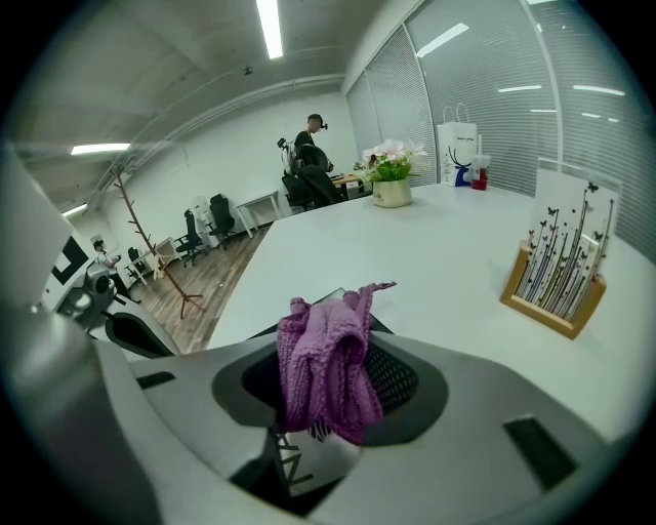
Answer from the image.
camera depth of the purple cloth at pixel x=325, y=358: 0.2 ft
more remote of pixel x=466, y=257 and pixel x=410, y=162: Pixel x=410, y=162
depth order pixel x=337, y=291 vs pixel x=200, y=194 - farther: Pixel x=200, y=194
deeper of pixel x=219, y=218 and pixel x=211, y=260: Pixel x=219, y=218
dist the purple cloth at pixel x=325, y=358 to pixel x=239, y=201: 13.4 ft
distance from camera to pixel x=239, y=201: 10.6 ft
